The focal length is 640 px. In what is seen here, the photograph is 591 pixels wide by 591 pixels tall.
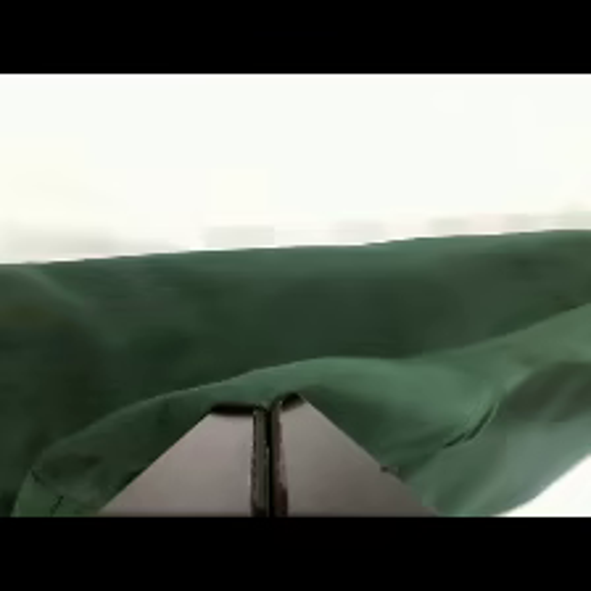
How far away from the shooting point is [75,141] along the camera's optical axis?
23.0 centimetres

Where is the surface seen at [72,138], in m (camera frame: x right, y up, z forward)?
(-0.073, 0.061, 0.229)

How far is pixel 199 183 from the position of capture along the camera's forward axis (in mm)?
264

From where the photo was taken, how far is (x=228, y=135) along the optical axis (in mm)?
273

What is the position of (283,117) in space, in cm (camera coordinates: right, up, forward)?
(0.4, 8.7, 29.3)

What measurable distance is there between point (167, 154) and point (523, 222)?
0.27 metres

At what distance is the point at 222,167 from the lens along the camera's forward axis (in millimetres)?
272

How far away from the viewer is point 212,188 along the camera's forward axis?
0.27 metres

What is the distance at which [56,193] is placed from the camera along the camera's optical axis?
225 mm

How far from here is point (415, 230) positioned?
354 millimetres

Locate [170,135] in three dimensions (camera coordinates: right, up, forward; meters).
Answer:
(-0.042, 0.069, 0.256)

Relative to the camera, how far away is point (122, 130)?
0.24m

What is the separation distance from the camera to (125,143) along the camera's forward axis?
243 mm
